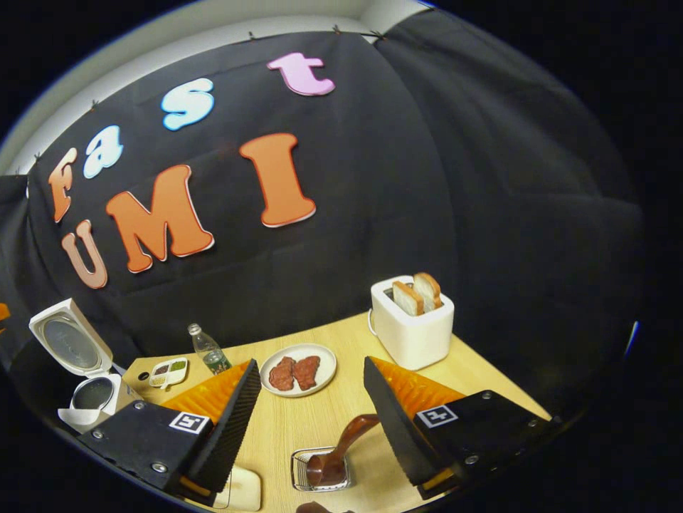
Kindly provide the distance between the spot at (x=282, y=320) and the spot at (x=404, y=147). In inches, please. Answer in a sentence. The actual distance between the spot at (x=282, y=320) and the spot at (x=404, y=147) is close to 31.2 in.
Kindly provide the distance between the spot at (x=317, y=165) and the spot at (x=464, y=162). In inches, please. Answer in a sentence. The actual distance between the spot at (x=317, y=165) and the spot at (x=464, y=162) is close to 19.9 in.
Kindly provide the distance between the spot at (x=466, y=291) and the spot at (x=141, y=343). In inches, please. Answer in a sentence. The actual distance between the spot at (x=466, y=291) and the spot at (x=141, y=343) is close to 51.9 in.
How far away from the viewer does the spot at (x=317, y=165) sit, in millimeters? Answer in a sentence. The depth of the spot at (x=317, y=165) is 630 mm.
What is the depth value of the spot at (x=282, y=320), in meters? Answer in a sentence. In camera coordinates, the spot at (x=282, y=320) has a depth of 0.721 m.
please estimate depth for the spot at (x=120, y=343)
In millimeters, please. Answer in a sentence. The distance between the lens and the spot at (x=120, y=343) is 531 mm.
